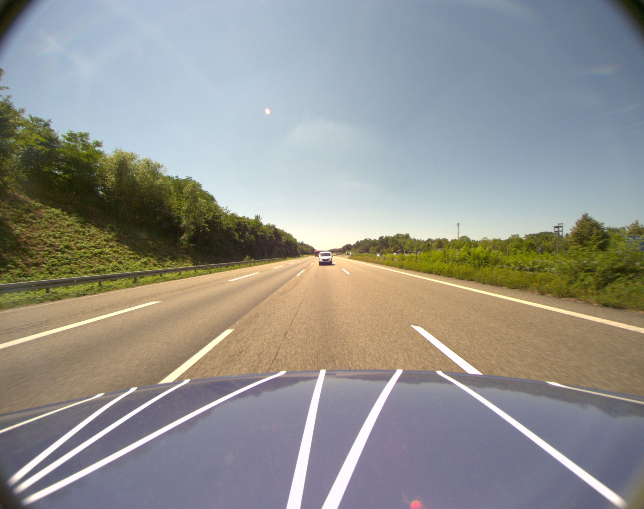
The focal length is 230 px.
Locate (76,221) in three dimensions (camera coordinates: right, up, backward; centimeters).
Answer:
(-1974, 287, -1807)

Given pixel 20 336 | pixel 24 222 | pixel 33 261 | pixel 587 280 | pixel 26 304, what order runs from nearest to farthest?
pixel 20 336 < pixel 587 280 < pixel 26 304 < pixel 33 261 < pixel 24 222

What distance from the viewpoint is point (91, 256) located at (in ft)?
47.5

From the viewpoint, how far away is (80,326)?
5.58 meters

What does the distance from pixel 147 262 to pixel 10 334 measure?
1487cm

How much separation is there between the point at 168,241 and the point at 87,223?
25.2 feet

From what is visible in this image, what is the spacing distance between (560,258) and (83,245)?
2557cm

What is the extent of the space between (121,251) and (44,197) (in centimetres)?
840

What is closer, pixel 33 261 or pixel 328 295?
pixel 328 295

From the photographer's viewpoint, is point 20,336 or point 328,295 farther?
point 328,295

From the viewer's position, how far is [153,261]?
1880cm

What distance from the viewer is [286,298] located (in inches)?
335

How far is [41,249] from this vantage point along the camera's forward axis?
41.8ft

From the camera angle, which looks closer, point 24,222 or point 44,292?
point 44,292

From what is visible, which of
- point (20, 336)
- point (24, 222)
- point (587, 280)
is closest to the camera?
point (20, 336)

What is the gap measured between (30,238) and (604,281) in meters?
25.9

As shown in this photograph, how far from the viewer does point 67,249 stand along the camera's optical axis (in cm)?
1399

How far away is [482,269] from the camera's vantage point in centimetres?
1165

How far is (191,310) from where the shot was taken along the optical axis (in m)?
7.02

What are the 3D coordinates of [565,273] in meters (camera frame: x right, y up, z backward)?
(8.28, -0.57, -7.73)

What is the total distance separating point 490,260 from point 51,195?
32.8m

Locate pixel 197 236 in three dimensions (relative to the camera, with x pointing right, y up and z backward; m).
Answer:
(-16.07, 2.65, -28.95)

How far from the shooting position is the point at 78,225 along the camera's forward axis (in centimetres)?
1743
